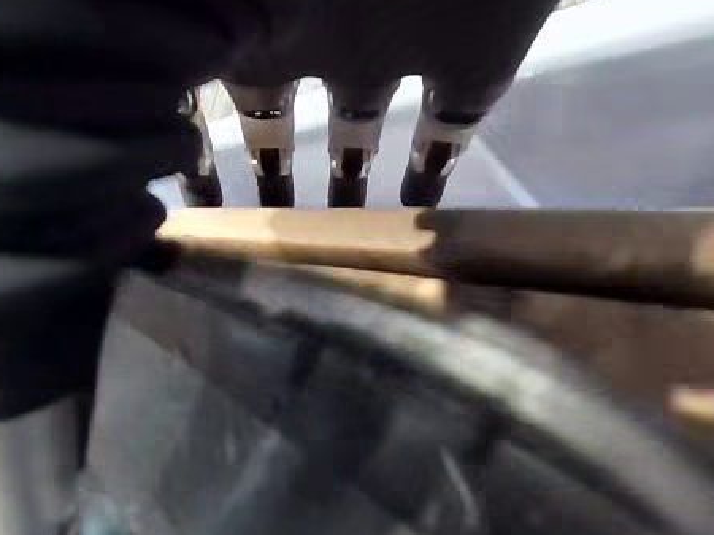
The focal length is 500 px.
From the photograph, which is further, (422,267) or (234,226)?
(234,226)

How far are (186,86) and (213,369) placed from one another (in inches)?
2.62

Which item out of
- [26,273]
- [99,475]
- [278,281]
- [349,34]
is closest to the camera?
[26,273]

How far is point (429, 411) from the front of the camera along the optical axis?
0.085 m

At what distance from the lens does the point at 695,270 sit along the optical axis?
0.070 meters

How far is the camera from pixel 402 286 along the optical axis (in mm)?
92

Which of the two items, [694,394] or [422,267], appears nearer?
[694,394]

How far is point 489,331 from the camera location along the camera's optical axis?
0.081m

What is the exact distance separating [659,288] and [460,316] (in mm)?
26

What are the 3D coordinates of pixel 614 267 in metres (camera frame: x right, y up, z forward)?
(0.035, 0.000, 0.076)

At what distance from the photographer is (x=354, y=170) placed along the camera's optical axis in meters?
0.134

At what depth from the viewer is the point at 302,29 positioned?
77 millimetres

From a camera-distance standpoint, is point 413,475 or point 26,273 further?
point 413,475

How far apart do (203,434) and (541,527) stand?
6.9 centimetres

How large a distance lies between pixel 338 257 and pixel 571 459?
0.051 meters

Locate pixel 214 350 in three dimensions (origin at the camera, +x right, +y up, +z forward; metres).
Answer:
(-0.032, -0.018, 0.108)

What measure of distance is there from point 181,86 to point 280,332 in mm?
53

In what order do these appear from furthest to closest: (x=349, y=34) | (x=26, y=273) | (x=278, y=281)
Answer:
(x=278, y=281)
(x=349, y=34)
(x=26, y=273)

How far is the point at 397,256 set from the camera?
0.093 m

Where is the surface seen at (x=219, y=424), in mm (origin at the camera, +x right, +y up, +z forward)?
(-30, -35, 107)

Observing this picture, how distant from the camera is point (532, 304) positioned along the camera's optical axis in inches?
3.17

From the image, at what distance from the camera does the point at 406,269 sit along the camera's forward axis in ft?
0.307
